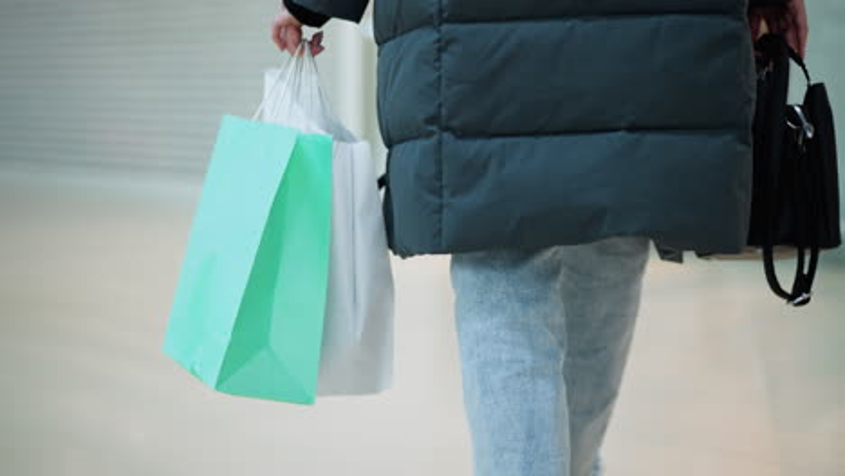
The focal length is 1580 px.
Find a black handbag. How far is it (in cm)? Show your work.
Location: (789, 172)
Edges: (779, 35), (797, 305)
Span in the image = √((797 − 779)² + (305 − 35)²) = 271 px
Real span ≈ 37.2 cm
Distance = focal length × real span ÷ span in the image = 1580 × 37.2 ÷ 271 = 216.9 cm
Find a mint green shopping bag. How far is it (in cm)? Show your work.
Location: (257, 264)
Edges: (242, 393), (271, 127)
Span in the image = √((271 − 242)² + (393 − 127)²) = 268 px
Real span ≈ 36.0 cm
Distance = focal length × real span ÷ span in the image = 1580 × 36.0 ÷ 268 = 212.2 cm
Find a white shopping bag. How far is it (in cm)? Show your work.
Location: (347, 244)
Edges: (304, 42), (376, 392)
Span in the image = √((376 − 304)² + (392 − 42)²) = 357 px
Real span ≈ 48.7 cm
Distance = focal length × real span ÷ span in the image = 1580 × 48.7 ÷ 357 = 215.5 cm
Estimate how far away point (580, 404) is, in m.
2.315
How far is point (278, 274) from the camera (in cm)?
210.8
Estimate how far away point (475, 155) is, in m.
1.966
